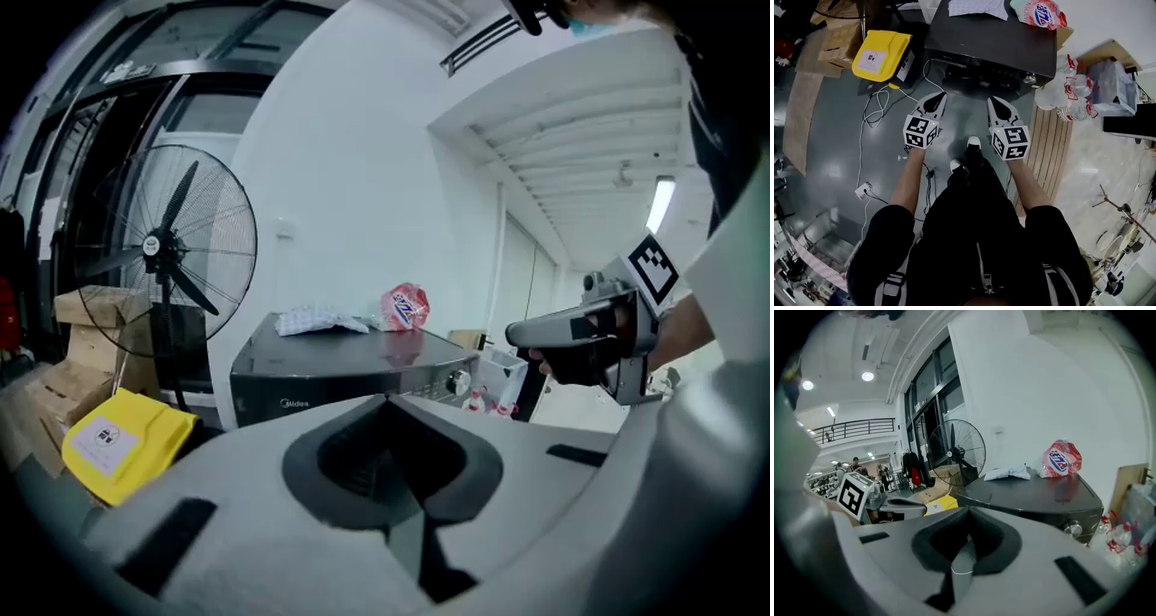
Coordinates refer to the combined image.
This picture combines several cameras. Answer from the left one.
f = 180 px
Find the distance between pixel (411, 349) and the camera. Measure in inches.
~19.1 in.
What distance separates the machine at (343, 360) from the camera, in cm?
~35.7 cm.
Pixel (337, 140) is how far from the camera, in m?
~0.871 m.
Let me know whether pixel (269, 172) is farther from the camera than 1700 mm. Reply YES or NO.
NO.
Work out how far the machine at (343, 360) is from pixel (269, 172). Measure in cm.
~106.2 cm.
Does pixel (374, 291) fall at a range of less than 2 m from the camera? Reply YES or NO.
YES.
